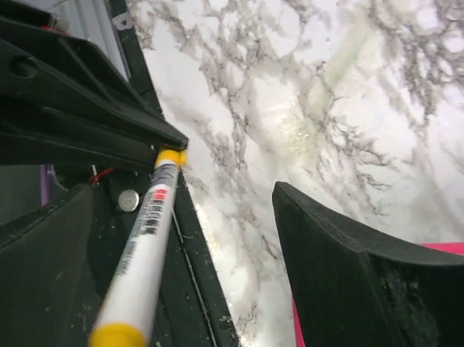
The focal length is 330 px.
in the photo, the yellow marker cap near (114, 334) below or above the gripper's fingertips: Below.
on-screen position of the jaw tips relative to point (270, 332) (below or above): Above.
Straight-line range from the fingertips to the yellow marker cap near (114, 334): 9 centimetres.
